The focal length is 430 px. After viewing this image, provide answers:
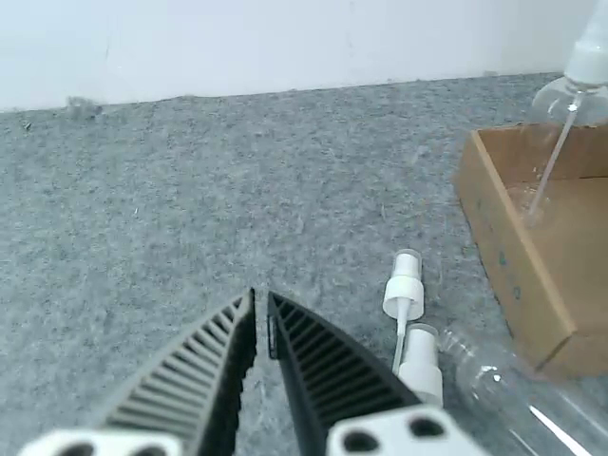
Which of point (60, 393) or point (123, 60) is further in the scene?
point (123, 60)

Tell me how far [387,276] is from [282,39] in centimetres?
23.7

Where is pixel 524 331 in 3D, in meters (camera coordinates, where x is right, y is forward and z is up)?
(0.107, 0.207, -0.047)

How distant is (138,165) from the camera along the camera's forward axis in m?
0.314

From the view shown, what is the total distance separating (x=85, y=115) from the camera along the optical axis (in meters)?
0.358

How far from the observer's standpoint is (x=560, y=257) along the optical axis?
25.6 centimetres

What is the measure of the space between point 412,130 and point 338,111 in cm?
6.2

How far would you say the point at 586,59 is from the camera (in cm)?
22.0

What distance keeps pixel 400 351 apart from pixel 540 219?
0.137m

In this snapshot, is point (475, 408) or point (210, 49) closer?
point (475, 408)

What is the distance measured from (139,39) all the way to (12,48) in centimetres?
10.8

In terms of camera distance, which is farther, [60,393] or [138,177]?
[138,177]

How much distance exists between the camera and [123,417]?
82 mm

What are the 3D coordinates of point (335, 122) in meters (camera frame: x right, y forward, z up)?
(0.026, 0.338, 0.087)

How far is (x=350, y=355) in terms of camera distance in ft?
0.327

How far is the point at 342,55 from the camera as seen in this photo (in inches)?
14.96

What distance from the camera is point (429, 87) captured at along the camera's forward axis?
364 mm

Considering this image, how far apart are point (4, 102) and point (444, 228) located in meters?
0.387

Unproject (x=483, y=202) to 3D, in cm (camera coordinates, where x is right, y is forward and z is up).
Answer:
(10.1, 24.2, 1.7)

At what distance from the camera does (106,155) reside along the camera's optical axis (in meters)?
0.323

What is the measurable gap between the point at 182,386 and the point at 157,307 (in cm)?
16.4
